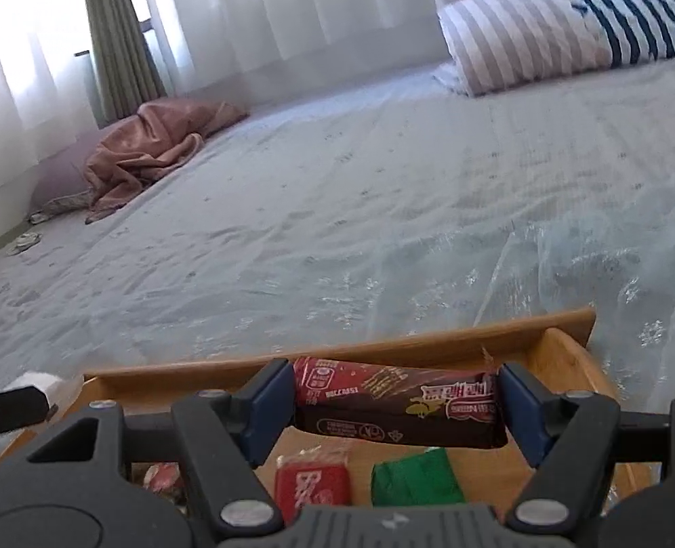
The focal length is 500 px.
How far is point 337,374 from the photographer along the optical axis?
143 millimetres

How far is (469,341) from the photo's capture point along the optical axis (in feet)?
0.905

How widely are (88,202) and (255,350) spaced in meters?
0.910

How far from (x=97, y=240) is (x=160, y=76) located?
1.032 m

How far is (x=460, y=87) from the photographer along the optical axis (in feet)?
3.135

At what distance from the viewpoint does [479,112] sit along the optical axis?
803 mm

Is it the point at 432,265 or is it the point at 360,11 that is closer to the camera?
the point at 432,265

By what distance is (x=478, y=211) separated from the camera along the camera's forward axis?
45.7cm

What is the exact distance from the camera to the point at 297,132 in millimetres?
1067

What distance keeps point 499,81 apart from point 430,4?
0.605 metres

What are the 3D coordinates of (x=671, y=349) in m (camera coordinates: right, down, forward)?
(0.166, 0.041, 0.213)

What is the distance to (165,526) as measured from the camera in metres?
0.056

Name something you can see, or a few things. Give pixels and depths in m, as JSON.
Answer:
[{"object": "wooden tray", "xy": [538, 326], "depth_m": 0.262}, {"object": "green packet", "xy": [417, 481], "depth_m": 0.196}, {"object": "red biscuit packet", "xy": [310, 489], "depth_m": 0.223}]

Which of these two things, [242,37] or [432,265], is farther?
[242,37]

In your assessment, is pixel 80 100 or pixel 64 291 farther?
pixel 80 100

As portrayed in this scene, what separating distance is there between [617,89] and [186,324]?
0.755m

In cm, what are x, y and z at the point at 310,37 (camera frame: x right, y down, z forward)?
(-9.9, -73.8, 146.7)

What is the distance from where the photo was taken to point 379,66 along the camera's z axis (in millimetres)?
1470
